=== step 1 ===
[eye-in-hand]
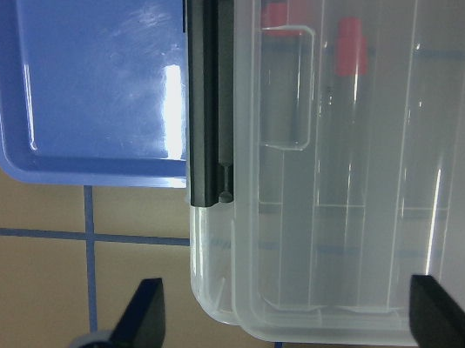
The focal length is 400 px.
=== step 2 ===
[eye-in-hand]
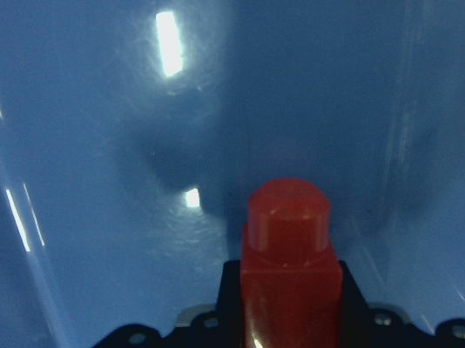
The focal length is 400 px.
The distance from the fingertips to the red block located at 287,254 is 0.045m.
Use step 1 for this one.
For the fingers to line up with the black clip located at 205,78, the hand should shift 0.045m left.
